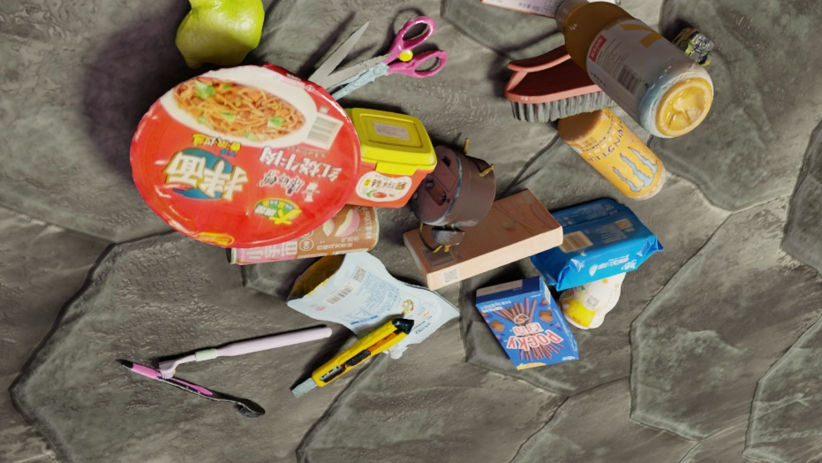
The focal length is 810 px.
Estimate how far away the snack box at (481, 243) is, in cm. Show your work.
Opposite edges: (415, 263), (551, 214)
Actual size parallel to the image plane ~ 15.9 cm
Size in pixels = sqrt((551 - 415)**2 + (263 - 214)**2) = 145 px
Distance = focal length * actual size / size in pixels = 810 * 15.9 / 145 = 88.8 cm
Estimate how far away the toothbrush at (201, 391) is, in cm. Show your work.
Opposite edges: (121, 359), (263, 414)
Actual size parallel to the image plane ~ 17.1 cm
Size in pixels = sqrt((263 - 121)**2 + (414 - 359)**2) = 152 px
Distance = focal length * actual size / size in pixels = 810 * 17.1 / 152 = 91.1 cm
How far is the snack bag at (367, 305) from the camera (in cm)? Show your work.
Opposite edges: (306, 268), (435, 331)
Actual size parallel to the image plane ~ 16.3 cm
Size in pixels = sqrt((435 - 306)**2 + (331 - 268)**2) = 144 px
Distance = focal length * actual size / size in pixels = 810 * 16.3 / 144 = 91.7 cm
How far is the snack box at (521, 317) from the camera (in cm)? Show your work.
Opposite edges: (477, 290), (577, 359)
Actual size parallel to the image plane ~ 15.3 cm
Size in pixels = sqrt((577 - 477)**2 + (359 - 290)**2) = 121 px
Distance = focal length * actual size / size in pixels = 810 * 15.3 / 121 = 102.4 cm
